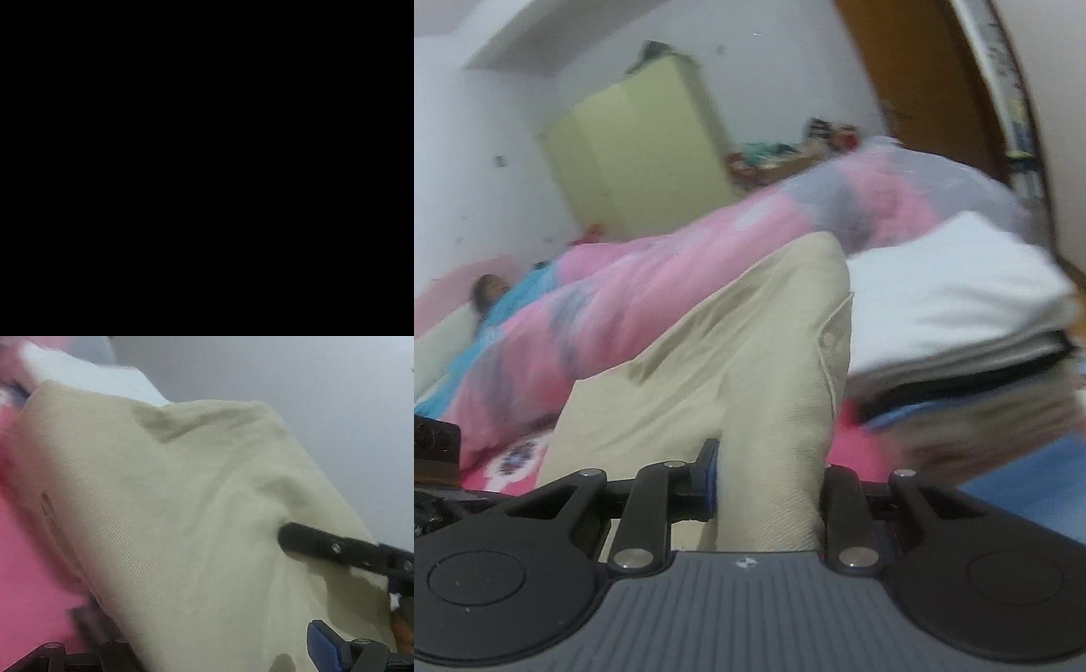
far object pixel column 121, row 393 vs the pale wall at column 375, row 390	The pale wall at column 375, row 390
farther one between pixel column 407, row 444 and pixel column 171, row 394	Pixel column 171, row 394
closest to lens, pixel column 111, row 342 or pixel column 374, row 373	Pixel column 374, row 373
